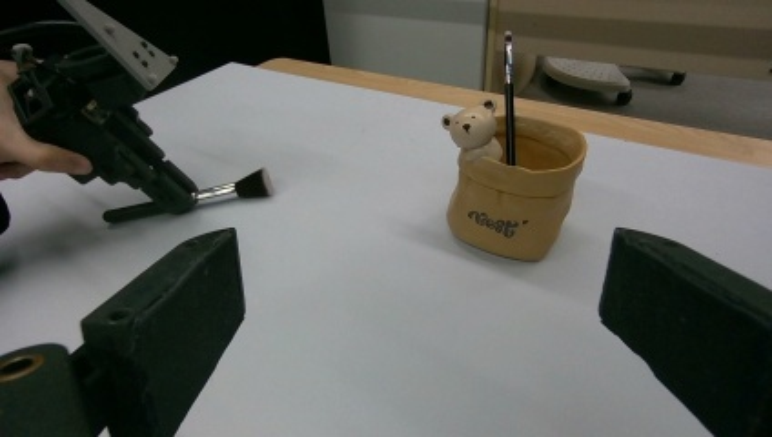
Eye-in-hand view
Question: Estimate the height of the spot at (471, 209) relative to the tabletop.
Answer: approximately 37 millimeters

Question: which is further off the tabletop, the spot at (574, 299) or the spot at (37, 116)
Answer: the spot at (37, 116)

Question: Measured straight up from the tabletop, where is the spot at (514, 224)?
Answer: approximately 35 millimeters

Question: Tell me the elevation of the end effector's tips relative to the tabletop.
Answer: approximately 129 millimeters

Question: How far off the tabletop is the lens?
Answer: approximately 207 millimeters

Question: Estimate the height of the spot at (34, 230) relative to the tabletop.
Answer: approximately 0 millimeters

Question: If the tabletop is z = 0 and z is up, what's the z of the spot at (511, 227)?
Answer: approximately 33 millimeters

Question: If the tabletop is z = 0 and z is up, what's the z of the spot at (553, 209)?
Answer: approximately 45 millimeters

